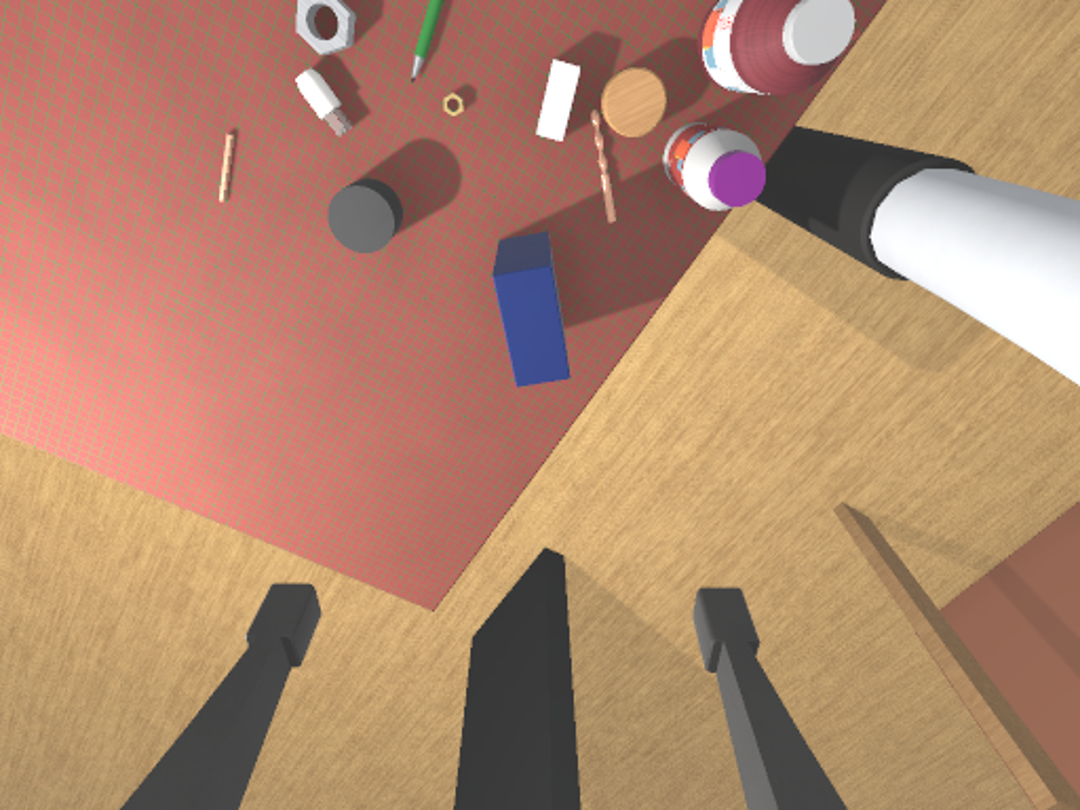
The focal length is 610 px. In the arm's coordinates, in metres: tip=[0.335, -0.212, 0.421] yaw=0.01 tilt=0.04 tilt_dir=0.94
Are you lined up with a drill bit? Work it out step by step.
Drill bit: pixel (604, 167)
Where the gripper would land: (524, 231)
Error right in the picture ≈ 0.059 m
Error up in the picture ≈ 0.046 m
Picture right, in the arm's axes = (cos(yaw), sin(yaw)) = (cos(0.01), sin(0.01)) = (1.000, 0.010)
Picture up, in the arm's axes = (-sin(yaw), cos(yaw)) = (-0.010, 1.000)
Move = error right × picture right + error up × picture up = 0.059 × (1.000, 0.010) + 0.046 × (-0.010, 1.000) = (0.059, 0.047) m
Target = tip + move = (0.335, -0.212) + (0.059, 0.047) = (0.394, -0.165) m
Length of the move = √(0.059² + 0.047²) = 0.075 m
Lined up (within 0.02 m)? 0.075 ≥ 0.02, so no
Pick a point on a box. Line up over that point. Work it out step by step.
Box: pixel (530, 309)
Where the gripper would land: (524, 231)
Error right in the picture ≈ 0.005 m
Error up in the picture ≈ -0.029 m
Picture right, in the arm's axes = (cos(yaw), sin(yaw)) = (cos(0.01), sin(0.01)) = (1.000, 0.010)
Picture up, in the arm's axes = (-sin(yaw), cos(yaw)) = (-0.010, 1.000)
Move = error right × picture right + error up × picture up = 0.005 × (1.000, 0.010) + (-0.029) × (-0.010, 1.000) = (0.005, -0.029) m
Target = tip + move = (0.335, -0.212) + (0.005, -0.029) = (0.340, -0.241) m
Length of the move = √(0.005² + (-0.029)²) = 0.029 m
Already lined up (within 0.02 m)? 0.029 ≥ 0.02, so no
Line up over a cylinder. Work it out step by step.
Cylinder: pixel (365, 216)
Where the gripper would land: (524, 231)
Error right in the picture ≈ -0.112 m
Error up in the picture ≈ 0.019 m
Picture right, in the arm's axes = (cos(yaw), sin(yaw)) = (cos(0.01), sin(0.01)) = (1.000, 0.010)
Picture up, in the arm's axes = (-sin(yaw), cos(yaw)) = (-0.010, 1.000)
Move = error right × picture right + error up × picture up = -0.112 × (1.000, 0.010) + 0.019 × (-0.010, 1.000) = (-0.112, 0.018) m
Target = tip + move = (0.335, -0.212) + (-0.112, 0.018) = (0.223, -0.194) m
Length of the move = √((-0.112)² + 0.018²) = 0.113 m
Already lined up (within 0.02 m)? 0.113 ≥ 0.02, so no
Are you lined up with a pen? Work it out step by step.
Pen: pixel (427, 34)
Where the gripper would land: (524, 231)
Error right in the picture ≈ -0.062 m
Error up in the picture ≈ 0.131 m
Picture right, in the arm's axes = (cos(yaw), sin(yaw)) = (cos(0.01), sin(0.01)) = (1.000, 0.010)
Picture up, in the arm's axes = (-sin(yaw), cos(yaw)) = (-0.010, 1.000)
Move = error right × picture right + error up × picture up = -0.062 × (1.000, 0.010) + 0.131 × (-0.010, 1.000) = (-0.063, 0.130) m
Target = tip + move = (0.335, -0.212) + (-0.063, 0.130) = (0.272, -0.082) m
Length of the move = √((-0.063)² + 0.130²) = 0.144 m
Lined up (within 0.02 m)? 0.144 ≥ 0.02, so no
